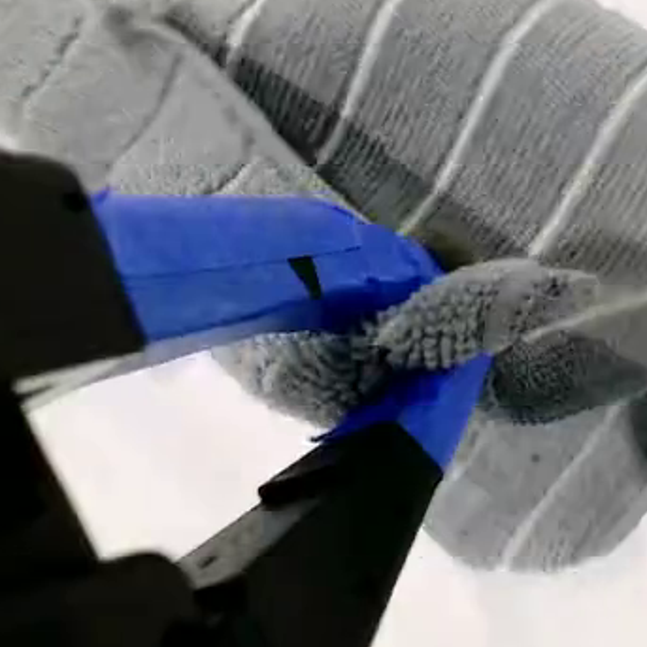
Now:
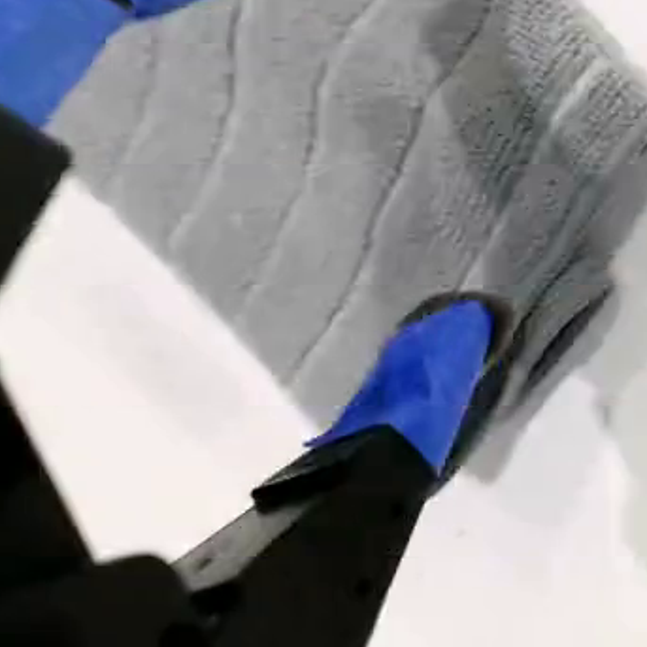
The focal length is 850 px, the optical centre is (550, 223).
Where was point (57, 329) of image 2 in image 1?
[179, 481]
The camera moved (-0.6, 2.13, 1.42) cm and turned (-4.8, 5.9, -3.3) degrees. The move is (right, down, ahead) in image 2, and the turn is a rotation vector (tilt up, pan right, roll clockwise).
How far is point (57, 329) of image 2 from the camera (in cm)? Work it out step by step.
Same point in image 1: (179, 481)
Lens distortion: small
Without the rotation = (179, 481) rotated by (4.8, -5.9, 3.3) degrees = (66, 392)
Parallax in y = 392 - 329 = 63 px
Pixels from centre = 392 - 223 = 169 px
Depth = (focal length * move down - pixels from centre * move ahead) / parallax = (850 * 2.13 - 169 * 1.42) / 63 = (1810.5 - 239.98) / 63 = 1570.52 / 63 = 24.9 cm
